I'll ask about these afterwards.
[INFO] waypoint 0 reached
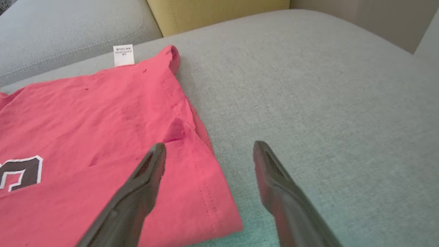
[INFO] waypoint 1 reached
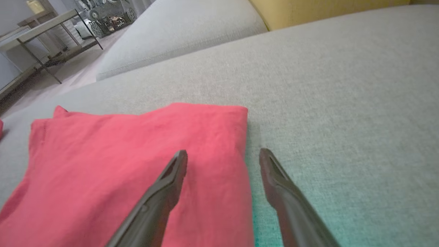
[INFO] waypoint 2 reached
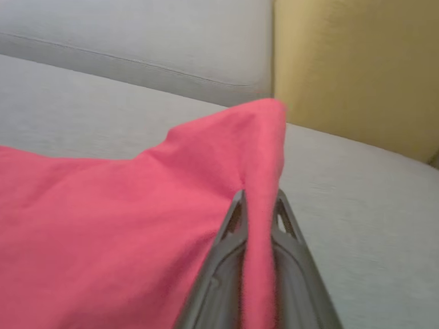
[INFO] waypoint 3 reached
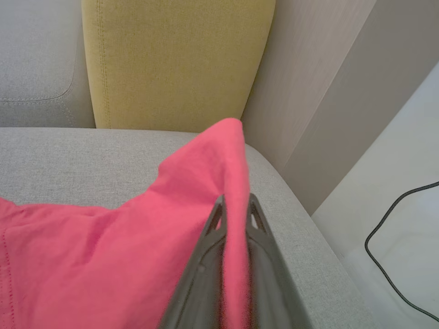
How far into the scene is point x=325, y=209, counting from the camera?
0.646 m
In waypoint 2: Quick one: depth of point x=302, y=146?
0.327 m
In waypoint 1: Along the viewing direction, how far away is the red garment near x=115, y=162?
0.117 m
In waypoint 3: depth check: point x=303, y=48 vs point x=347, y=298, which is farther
Point x=303, y=48
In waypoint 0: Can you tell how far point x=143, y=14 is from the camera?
0.572 m
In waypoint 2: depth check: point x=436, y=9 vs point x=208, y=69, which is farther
Point x=208, y=69
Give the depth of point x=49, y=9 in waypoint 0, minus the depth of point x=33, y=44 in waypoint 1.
-1.505 m
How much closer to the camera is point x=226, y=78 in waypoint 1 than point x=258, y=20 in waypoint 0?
0.154 m
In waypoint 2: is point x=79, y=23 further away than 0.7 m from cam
No
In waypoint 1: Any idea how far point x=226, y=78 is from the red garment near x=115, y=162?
0.159 m
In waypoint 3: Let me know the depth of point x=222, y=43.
0.397 m
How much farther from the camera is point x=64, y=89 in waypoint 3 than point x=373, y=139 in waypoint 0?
0.286 m
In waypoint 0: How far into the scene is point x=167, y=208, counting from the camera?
0.134 m
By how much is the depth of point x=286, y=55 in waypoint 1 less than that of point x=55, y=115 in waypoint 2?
0.056 m
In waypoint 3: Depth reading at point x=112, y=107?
0.427 m
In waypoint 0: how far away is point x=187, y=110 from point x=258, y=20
0.268 m
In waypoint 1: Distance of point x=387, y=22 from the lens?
0.254 m
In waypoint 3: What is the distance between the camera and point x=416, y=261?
0.418 m
